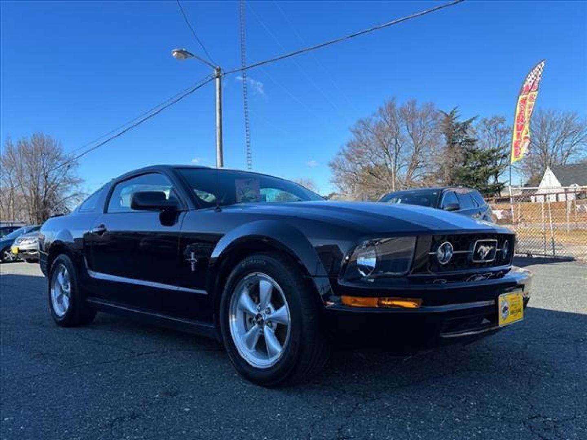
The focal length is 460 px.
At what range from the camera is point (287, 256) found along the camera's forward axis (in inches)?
106

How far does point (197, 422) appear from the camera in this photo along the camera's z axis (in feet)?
7.75

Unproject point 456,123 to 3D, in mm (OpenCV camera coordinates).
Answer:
(18441, -10890, 52125)

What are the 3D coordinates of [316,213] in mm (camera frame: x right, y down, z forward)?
(137, -41, 2799)

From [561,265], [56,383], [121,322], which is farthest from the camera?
[561,265]

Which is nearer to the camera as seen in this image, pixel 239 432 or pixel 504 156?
pixel 239 432

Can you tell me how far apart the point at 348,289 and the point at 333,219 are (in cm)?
45

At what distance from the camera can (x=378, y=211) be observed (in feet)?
9.39

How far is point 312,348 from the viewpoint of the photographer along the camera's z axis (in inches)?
99.0

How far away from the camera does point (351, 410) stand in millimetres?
2432

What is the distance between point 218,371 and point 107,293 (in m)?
1.51

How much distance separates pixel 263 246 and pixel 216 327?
70 cm

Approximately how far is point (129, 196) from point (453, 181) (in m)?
47.9

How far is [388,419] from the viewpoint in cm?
233

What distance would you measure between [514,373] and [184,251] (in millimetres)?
2334

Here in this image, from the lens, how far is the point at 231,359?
2947 millimetres

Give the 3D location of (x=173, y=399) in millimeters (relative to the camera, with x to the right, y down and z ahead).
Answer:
(-693, 1043, 2674)

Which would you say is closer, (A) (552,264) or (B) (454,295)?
(B) (454,295)

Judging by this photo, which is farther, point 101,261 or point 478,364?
point 101,261

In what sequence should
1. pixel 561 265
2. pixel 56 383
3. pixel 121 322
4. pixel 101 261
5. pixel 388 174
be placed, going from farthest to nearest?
1. pixel 388 174
2. pixel 561 265
3. pixel 121 322
4. pixel 101 261
5. pixel 56 383

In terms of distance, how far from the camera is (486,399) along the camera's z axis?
2561 mm

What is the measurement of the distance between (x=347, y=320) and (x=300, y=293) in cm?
31

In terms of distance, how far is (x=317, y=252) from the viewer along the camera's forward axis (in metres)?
2.53
